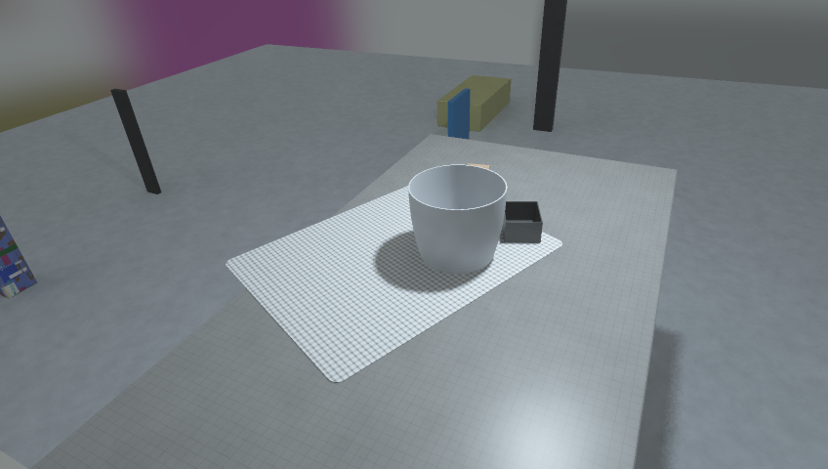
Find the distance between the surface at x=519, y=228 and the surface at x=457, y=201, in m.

0.139 m

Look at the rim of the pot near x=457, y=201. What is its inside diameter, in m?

0.178 m

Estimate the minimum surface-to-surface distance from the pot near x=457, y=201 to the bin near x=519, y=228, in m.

0.019 m

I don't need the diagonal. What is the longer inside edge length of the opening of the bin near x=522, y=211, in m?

0.084 m

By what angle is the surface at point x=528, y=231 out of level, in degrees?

90°

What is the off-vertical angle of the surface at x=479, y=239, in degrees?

6°

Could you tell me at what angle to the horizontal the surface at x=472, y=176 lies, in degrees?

89°

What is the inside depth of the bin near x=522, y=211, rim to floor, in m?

0.047 m

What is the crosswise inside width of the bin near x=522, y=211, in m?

0.070 m

